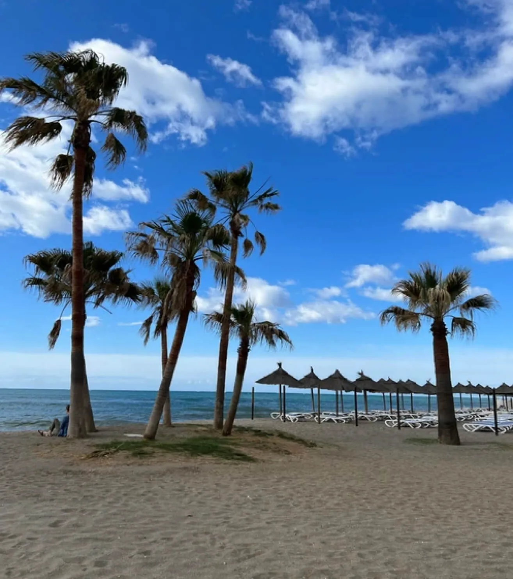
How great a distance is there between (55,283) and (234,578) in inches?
534

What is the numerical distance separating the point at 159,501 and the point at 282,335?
8.97m

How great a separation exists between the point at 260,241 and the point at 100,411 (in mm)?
42165

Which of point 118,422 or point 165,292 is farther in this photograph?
point 118,422

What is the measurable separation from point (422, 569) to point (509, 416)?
96.2ft

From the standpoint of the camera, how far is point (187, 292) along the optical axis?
13.5 metres

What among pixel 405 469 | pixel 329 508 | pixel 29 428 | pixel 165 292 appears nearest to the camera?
pixel 329 508

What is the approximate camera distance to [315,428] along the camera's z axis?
74.0ft

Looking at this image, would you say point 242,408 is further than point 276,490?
Yes

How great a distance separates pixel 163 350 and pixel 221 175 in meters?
6.82

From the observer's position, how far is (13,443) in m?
13.7

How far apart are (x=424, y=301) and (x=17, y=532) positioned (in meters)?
14.0

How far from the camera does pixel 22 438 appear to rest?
1486cm

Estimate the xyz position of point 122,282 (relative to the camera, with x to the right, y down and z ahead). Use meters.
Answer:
(-4.45, -0.23, 16.42)

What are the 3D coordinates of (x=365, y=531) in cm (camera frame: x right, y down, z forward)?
(122, 271, 555)

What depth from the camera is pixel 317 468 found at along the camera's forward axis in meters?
10.5

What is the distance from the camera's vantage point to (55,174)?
14562 millimetres

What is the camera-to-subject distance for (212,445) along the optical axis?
12367 mm

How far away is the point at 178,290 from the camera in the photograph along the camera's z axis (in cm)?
1320

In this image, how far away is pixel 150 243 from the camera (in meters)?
13.5

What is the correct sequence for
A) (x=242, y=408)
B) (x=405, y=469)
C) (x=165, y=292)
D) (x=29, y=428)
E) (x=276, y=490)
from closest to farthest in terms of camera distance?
(x=276, y=490) → (x=405, y=469) → (x=165, y=292) → (x=29, y=428) → (x=242, y=408)

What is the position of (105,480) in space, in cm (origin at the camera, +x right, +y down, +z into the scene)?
(-252, 319, 828)
